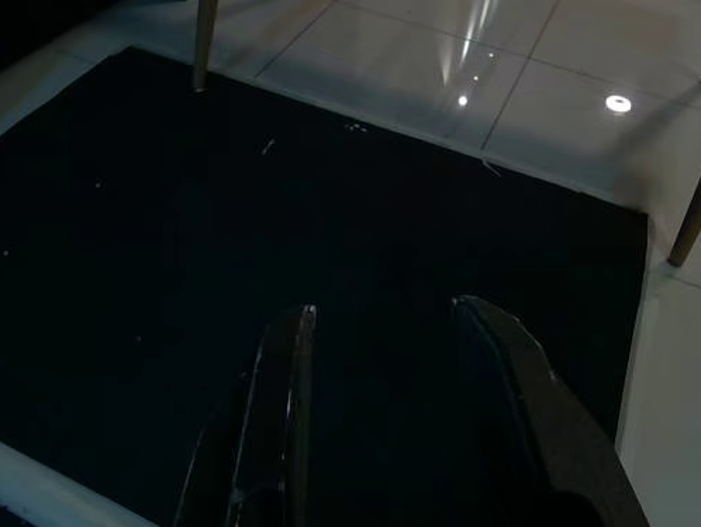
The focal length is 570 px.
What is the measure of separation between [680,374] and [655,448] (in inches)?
5.38

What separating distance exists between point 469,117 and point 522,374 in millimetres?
1211

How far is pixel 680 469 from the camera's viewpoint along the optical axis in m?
0.795

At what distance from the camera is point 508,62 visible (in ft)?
4.451

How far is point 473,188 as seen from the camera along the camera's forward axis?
108.5 centimetres

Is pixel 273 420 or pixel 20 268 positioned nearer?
pixel 273 420

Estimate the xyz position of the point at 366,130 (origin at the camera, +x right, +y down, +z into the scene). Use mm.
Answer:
(34, -276, 1181)

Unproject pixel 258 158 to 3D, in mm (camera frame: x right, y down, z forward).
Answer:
(-180, -205, 1115)

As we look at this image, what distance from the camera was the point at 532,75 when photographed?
1327 millimetres

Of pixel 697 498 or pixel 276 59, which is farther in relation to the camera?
pixel 276 59

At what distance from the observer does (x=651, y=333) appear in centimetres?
91.4

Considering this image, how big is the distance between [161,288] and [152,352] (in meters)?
0.115

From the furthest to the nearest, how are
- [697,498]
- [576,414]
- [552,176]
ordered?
[552,176] > [697,498] > [576,414]

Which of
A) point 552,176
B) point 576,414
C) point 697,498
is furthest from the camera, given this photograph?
point 552,176

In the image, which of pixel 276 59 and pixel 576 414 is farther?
pixel 276 59

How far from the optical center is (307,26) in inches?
55.96

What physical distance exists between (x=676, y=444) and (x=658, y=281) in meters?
0.282

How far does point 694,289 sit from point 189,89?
1059 mm

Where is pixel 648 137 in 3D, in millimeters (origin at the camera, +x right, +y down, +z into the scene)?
(629, -267, 1207)

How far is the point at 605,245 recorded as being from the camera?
1.013 meters

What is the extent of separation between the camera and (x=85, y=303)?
904 millimetres

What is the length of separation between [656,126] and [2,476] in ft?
4.408

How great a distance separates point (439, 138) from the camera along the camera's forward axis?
1177 millimetres
